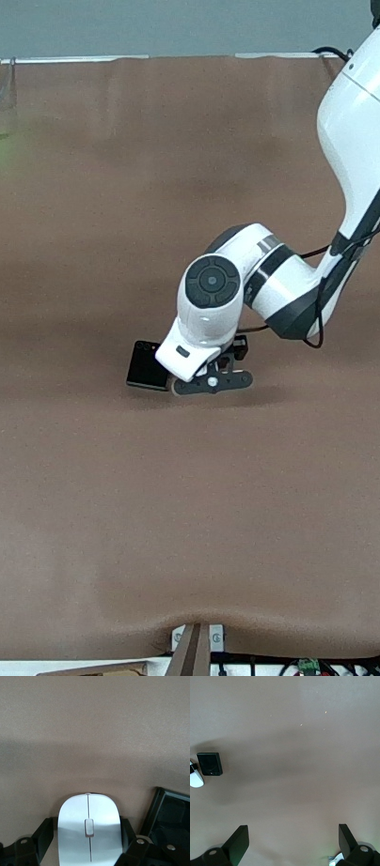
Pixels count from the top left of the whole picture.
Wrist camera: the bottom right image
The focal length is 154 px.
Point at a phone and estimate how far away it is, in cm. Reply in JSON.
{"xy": [210, 764], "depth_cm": 53.6}
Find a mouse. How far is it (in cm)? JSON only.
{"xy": [192, 779], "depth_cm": 57.1}
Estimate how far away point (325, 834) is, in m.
0.633
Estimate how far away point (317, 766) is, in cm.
52.2
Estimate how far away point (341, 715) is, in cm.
45.6
